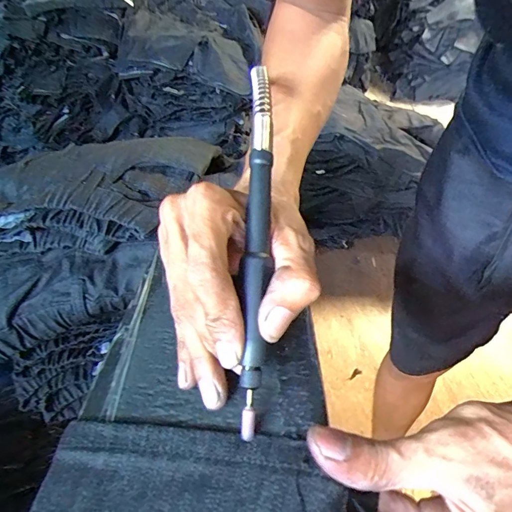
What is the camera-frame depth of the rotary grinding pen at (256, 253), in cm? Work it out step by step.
Edges: (260, 66), (251, 440)
Real span parallel to the image plane ≈ 21.1 cm
Span in pixels = √((260 − 251)² + (440 − 66)²) = 374 px
Focal length ≈ 370 px
Distance = focal length × real span ÷ span in pixels = 370 × 21.1 ÷ 374 = 20.9 cm
